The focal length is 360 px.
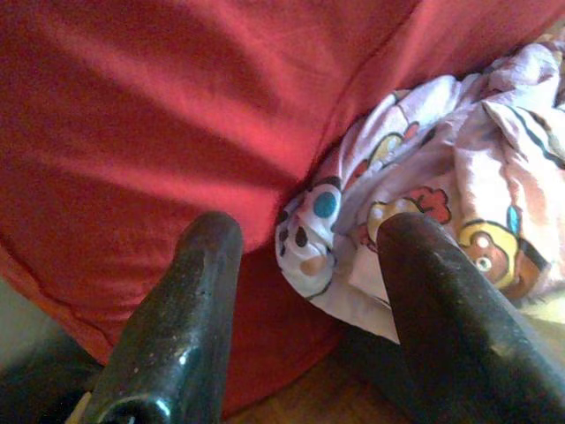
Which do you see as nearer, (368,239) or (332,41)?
(332,41)

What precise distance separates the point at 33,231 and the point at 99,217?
0.035 meters

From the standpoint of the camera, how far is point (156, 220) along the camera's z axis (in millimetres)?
232

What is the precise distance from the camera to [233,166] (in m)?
0.242

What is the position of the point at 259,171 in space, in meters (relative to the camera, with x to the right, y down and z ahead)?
(-0.017, -0.031, 0.281)

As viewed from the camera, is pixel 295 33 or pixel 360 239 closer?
pixel 295 33

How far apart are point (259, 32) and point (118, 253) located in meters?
0.171

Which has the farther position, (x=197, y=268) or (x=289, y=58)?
(x=289, y=58)

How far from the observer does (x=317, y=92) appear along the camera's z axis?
0.848 feet

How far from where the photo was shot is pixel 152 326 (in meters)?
0.059

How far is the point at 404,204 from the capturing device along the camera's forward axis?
378 mm

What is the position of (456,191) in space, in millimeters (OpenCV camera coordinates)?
(179, -21, 359)

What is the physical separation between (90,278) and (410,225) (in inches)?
9.56

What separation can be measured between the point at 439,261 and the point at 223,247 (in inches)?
1.84

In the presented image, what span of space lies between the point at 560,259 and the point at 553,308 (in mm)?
54

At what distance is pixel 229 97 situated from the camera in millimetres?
184

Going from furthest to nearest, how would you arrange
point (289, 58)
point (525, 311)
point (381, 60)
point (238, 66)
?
point (525, 311) > point (381, 60) > point (289, 58) > point (238, 66)

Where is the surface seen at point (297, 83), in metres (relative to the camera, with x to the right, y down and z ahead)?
(0.011, -0.081, 0.224)

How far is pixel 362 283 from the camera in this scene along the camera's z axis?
38.2cm

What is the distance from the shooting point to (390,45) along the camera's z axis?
0.859 feet

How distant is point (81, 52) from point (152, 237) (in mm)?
144

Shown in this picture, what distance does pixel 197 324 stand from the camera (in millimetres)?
61

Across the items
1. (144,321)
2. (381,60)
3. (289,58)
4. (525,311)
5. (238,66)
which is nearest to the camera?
(144,321)
